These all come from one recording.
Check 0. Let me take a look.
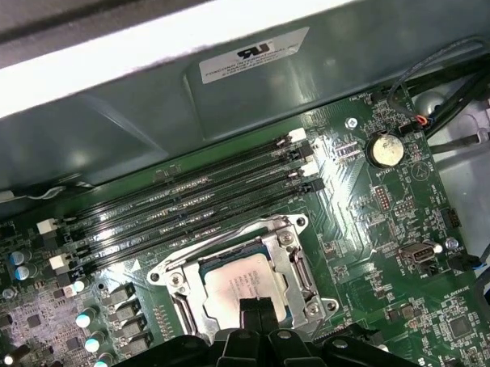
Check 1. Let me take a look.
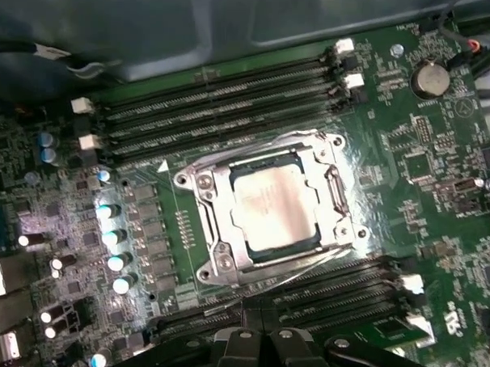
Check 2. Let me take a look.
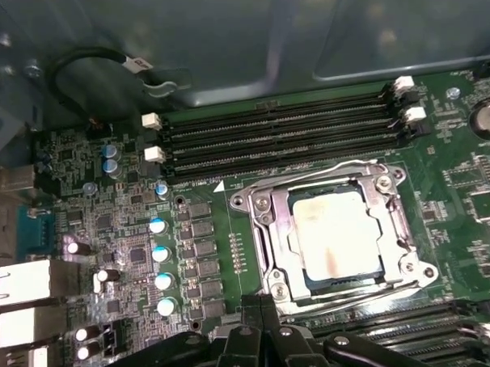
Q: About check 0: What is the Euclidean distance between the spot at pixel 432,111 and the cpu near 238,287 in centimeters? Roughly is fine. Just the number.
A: 18
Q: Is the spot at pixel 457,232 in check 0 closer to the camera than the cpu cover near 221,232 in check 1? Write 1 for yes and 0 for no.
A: 0
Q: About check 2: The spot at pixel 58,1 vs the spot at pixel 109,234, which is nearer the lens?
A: spot at pixel 58,1
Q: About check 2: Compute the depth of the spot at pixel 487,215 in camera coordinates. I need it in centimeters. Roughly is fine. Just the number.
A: 18
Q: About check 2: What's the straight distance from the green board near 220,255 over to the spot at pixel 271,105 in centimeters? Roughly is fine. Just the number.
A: 9
